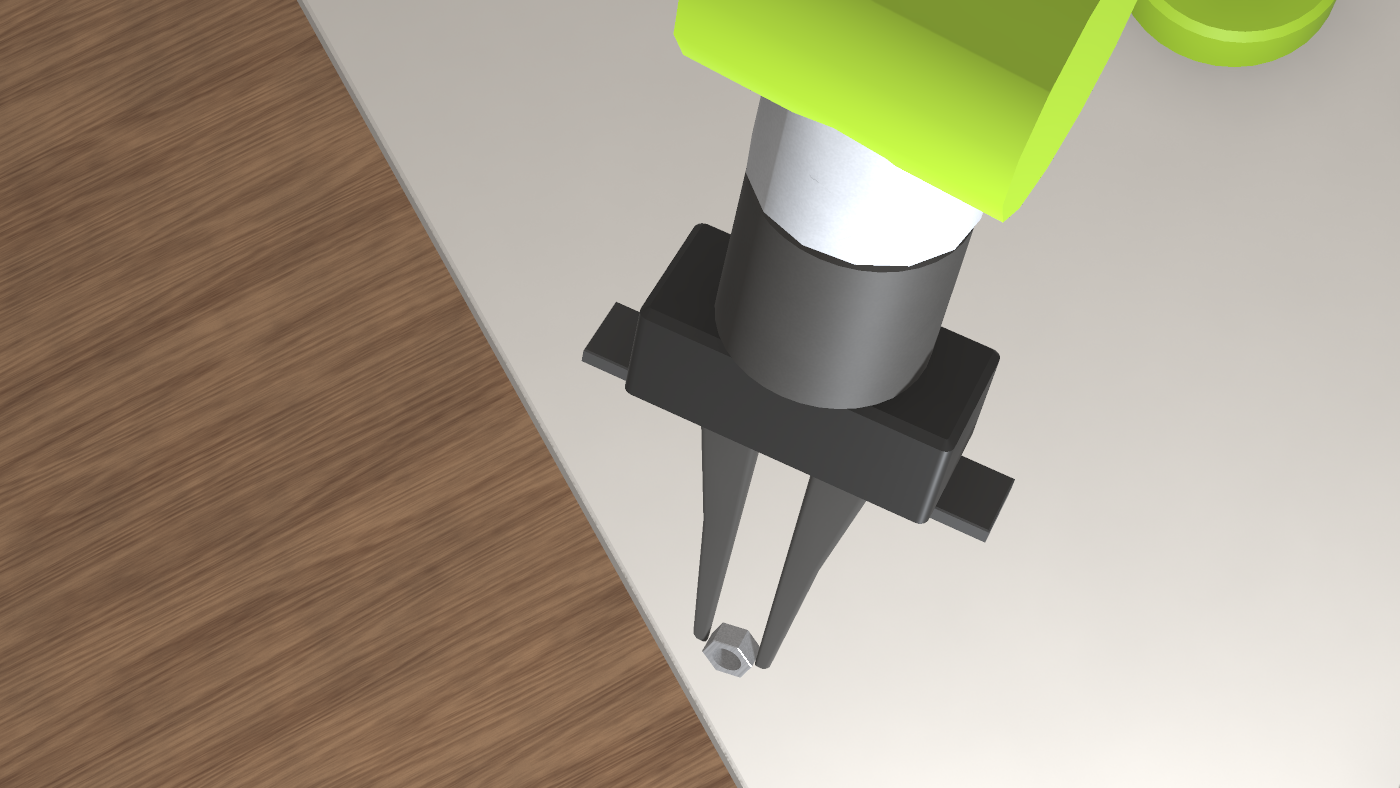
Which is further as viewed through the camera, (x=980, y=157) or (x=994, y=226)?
(x=994, y=226)

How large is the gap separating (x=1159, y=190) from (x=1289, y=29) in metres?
0.100

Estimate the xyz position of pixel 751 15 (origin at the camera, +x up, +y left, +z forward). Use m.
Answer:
(0.092, -0.012, 0.638)

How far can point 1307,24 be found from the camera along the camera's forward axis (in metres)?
1.293

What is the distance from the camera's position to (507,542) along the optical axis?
1.887 meters

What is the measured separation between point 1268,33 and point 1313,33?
0.130ft

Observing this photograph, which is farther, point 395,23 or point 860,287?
point 395,23

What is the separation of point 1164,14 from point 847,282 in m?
0.642

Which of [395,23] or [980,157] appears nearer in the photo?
[980,157]

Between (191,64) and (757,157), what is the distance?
1386 millimetres

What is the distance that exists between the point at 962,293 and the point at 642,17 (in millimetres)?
217

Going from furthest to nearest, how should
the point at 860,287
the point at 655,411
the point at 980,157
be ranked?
the point at 655,411 > the point at 860,287 > the point at 980,157

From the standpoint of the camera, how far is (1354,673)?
1219 mm

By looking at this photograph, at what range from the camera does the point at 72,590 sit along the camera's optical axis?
73.99 inches

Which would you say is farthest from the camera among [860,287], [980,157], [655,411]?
[655,411]

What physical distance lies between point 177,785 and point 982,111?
1327mm

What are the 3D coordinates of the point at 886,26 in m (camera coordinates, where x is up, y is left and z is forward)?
(0.087, -0.044, 0.625)

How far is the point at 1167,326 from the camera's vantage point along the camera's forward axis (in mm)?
1276

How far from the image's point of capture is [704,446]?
82.0cm

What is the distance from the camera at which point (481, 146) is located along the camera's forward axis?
1.312 metres

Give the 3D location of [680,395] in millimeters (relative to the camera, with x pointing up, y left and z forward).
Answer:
(0, 6, 778)

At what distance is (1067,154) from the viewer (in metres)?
1.306

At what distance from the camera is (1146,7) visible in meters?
1.306
